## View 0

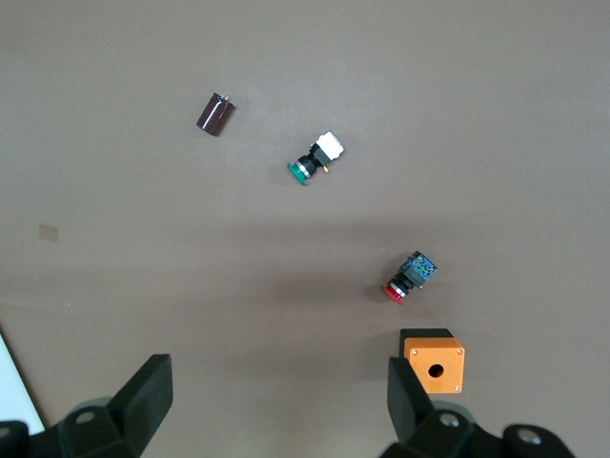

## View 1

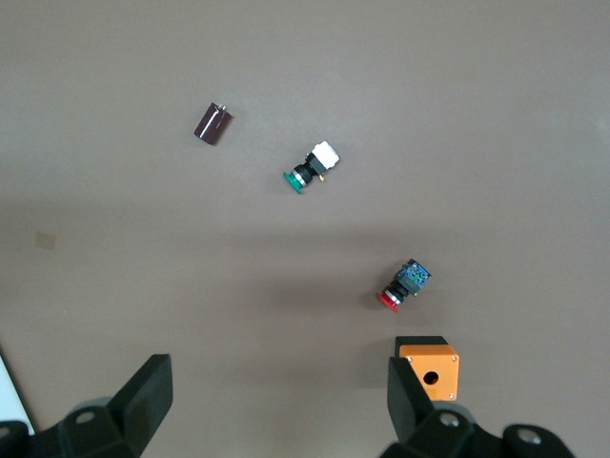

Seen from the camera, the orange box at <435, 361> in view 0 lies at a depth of 20 in.
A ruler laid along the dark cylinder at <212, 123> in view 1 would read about 2 in.
